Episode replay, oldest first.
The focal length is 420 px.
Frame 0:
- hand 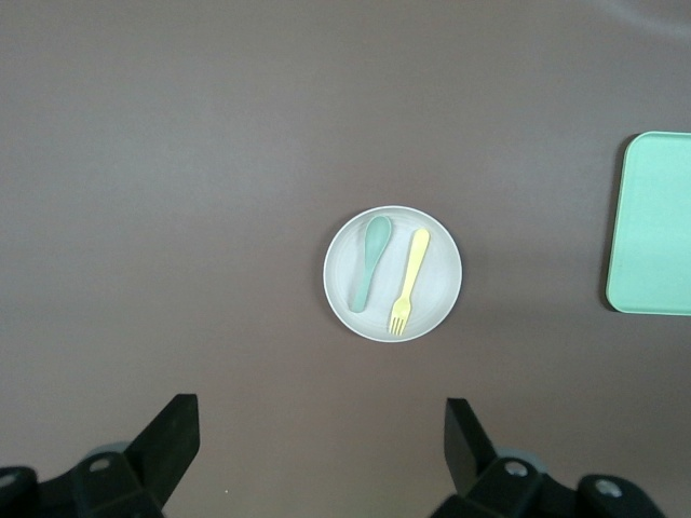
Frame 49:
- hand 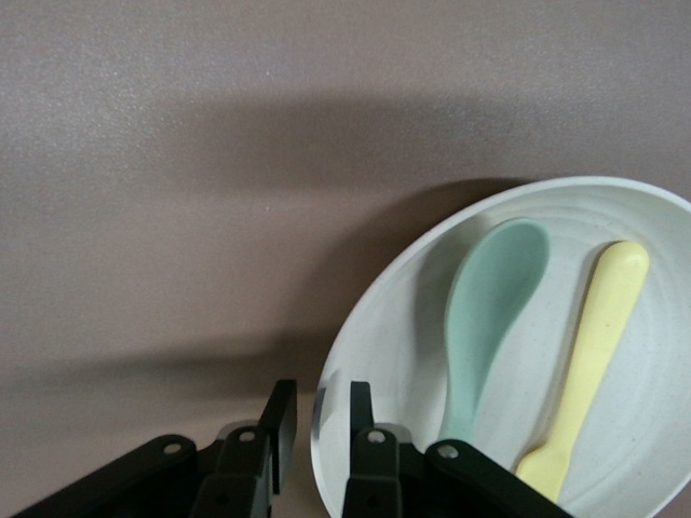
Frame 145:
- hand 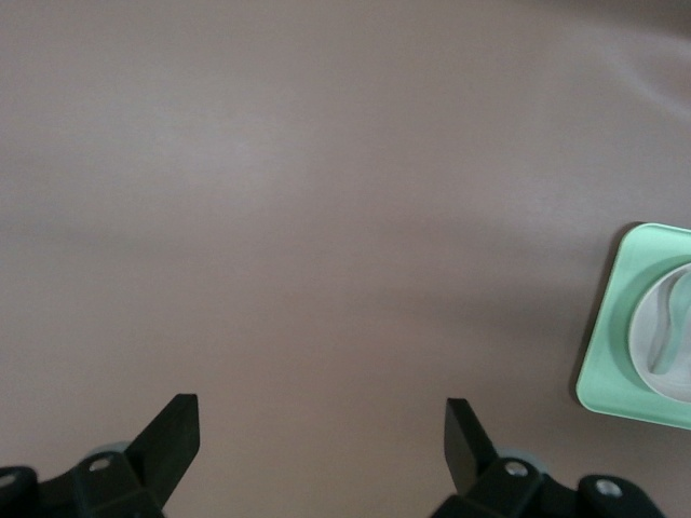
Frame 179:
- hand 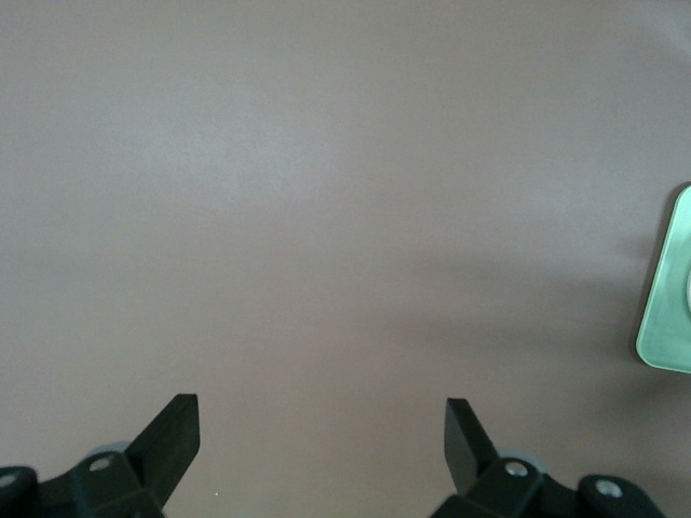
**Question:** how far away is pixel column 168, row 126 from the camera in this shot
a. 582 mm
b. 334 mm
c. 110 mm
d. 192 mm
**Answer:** a

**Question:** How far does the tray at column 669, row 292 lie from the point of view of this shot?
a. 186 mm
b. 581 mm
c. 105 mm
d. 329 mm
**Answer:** b

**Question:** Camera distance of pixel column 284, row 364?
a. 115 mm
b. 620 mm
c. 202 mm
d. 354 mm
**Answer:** b

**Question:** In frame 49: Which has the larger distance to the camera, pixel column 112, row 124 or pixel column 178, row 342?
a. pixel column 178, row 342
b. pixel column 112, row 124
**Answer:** a

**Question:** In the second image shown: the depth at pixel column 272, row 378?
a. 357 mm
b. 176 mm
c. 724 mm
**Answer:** b

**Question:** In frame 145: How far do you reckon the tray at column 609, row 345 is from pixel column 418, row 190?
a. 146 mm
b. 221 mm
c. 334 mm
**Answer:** c

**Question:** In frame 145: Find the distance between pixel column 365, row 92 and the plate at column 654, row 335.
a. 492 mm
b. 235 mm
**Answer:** a

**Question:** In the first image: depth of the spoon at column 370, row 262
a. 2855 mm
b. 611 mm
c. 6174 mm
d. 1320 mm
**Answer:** b

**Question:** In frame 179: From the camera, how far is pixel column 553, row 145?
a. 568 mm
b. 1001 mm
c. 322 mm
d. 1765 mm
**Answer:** a

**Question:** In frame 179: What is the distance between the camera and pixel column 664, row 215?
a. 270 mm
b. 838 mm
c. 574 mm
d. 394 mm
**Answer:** c

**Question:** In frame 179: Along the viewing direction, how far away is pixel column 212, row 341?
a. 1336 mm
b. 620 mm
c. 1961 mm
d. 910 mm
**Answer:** b

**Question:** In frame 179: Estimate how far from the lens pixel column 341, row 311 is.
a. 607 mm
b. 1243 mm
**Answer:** a

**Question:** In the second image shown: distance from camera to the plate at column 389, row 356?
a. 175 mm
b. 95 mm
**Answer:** a

